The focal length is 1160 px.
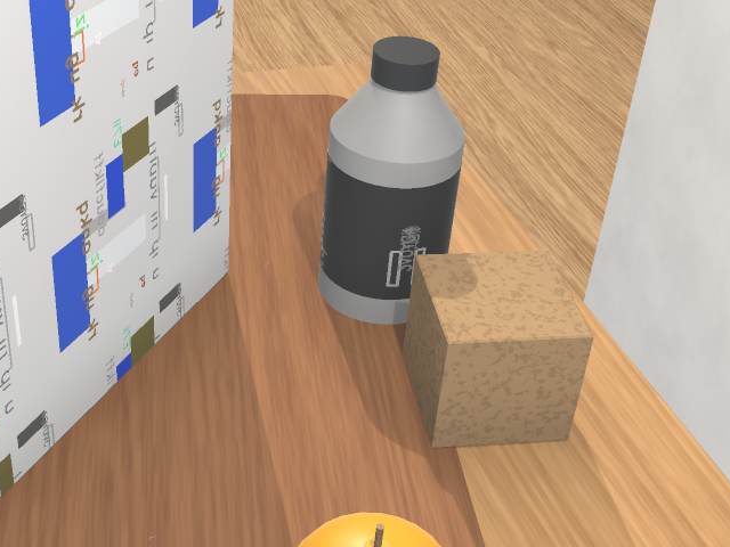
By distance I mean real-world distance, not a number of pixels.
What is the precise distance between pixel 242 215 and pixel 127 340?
14.3 centimetres

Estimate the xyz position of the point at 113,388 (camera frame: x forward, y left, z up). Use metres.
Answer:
(0.512, 0.111, -0.051)

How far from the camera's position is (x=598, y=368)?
55.3 centimetres

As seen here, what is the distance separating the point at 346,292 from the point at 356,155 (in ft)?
0.25

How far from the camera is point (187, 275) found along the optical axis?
0.55 m

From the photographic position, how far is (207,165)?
53.2 centimetres

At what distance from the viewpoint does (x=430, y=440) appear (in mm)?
499

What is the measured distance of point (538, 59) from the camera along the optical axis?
2.30 meters

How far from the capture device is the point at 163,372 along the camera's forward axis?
1.719 ft

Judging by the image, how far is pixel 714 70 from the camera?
82.3 centimetres

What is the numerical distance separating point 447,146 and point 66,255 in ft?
0.58

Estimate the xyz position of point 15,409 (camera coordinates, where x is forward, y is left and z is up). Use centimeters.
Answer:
(44.4, 13.4, -5.2)

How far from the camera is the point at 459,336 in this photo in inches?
18.42

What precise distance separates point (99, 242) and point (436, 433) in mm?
161

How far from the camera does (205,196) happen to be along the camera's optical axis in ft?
1.77

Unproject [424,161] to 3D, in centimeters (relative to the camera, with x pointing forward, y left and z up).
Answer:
(51.6, -2.7, 5.0)

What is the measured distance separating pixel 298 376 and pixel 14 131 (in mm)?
190

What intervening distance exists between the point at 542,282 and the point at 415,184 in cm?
7.2
